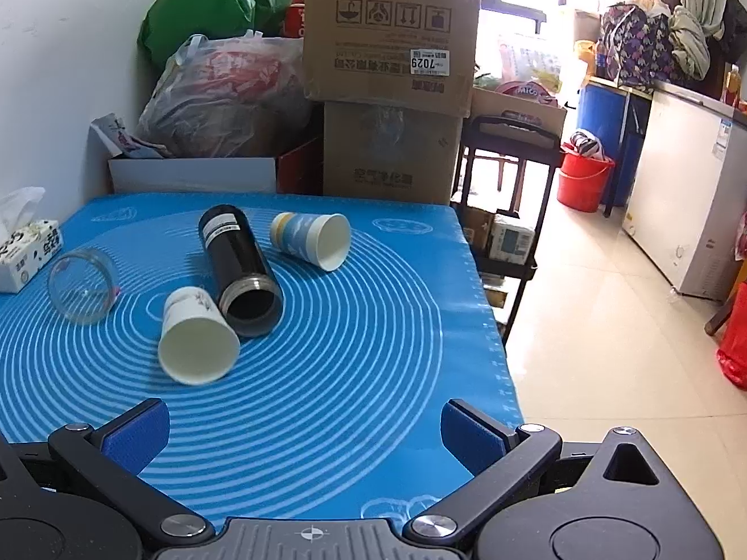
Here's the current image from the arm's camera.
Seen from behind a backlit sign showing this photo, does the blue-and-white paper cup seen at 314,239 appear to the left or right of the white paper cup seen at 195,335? Left.
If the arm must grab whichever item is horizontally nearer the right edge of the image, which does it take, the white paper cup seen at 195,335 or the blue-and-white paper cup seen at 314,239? The blue-and-white paper cup.
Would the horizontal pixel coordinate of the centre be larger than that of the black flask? Yes.
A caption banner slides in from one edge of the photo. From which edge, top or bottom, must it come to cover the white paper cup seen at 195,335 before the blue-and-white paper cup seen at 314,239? Bottom.
